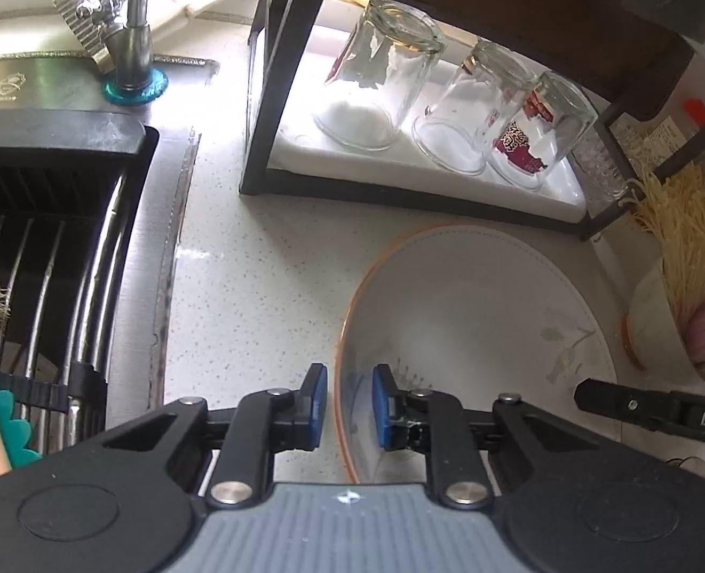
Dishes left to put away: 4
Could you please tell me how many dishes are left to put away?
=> 4 dishes
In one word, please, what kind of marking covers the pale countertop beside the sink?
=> Speckled
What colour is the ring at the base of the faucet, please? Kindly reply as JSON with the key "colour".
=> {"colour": "teal"}
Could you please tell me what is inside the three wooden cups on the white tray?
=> The cups are glass, not wooden, and look empty.
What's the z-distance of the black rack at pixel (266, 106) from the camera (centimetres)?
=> 15.4 cm.
